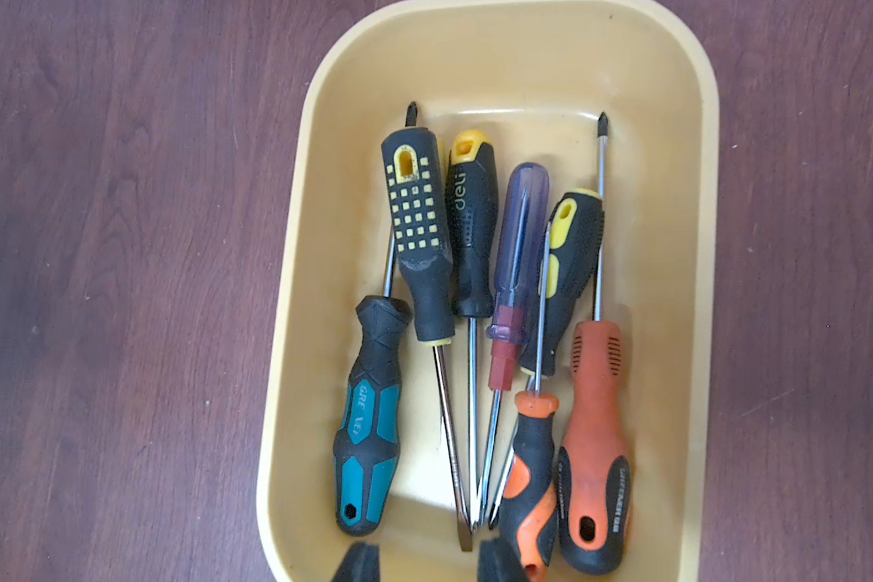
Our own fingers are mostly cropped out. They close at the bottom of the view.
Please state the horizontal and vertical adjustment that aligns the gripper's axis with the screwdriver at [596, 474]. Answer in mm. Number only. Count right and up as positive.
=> 66, -53
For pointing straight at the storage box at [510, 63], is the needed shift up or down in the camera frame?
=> up
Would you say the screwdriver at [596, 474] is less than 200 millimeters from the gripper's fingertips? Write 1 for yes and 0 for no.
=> 1
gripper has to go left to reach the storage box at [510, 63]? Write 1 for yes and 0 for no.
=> 0
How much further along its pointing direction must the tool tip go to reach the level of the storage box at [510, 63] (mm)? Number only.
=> 181
